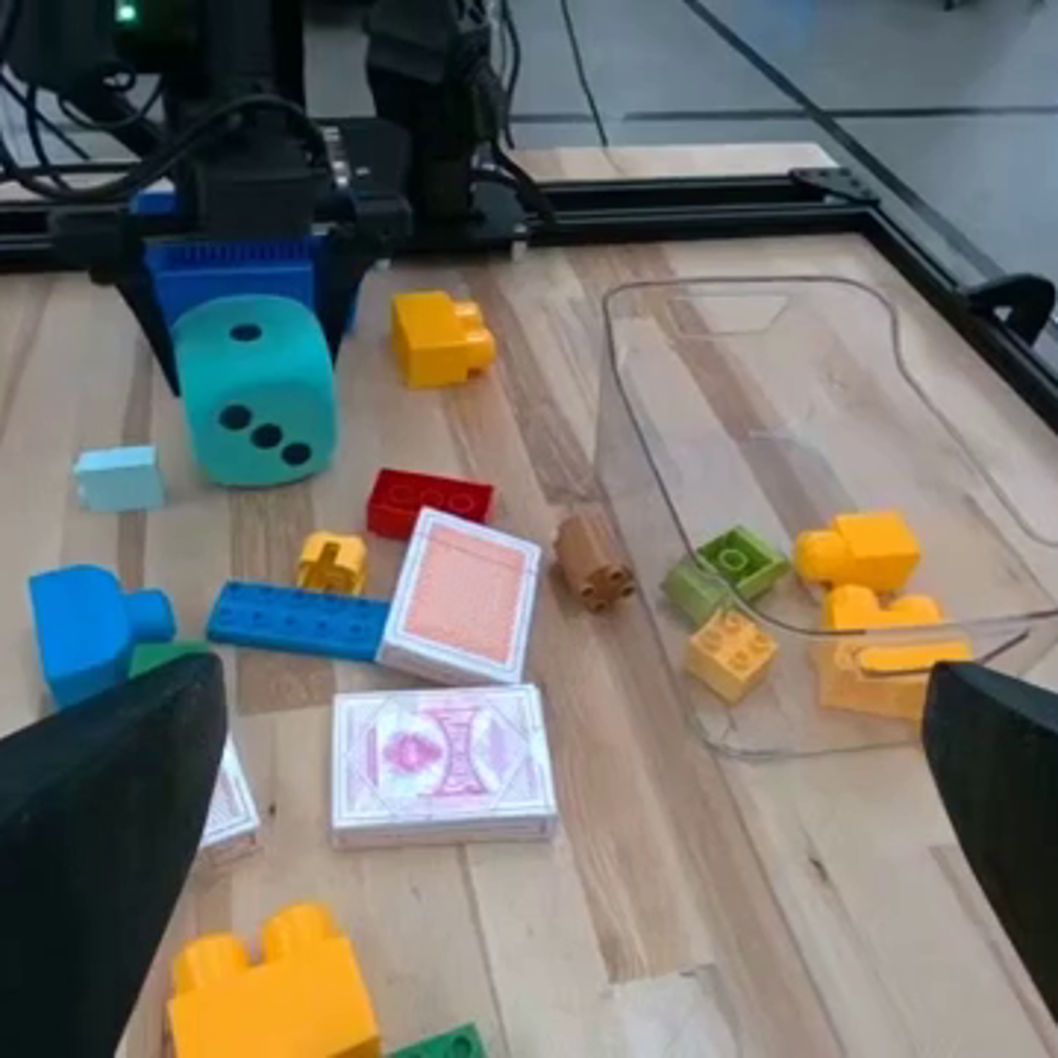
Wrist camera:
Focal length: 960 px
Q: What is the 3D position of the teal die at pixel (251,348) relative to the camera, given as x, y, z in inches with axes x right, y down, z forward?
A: (-5.0, -3.8, 19.8)
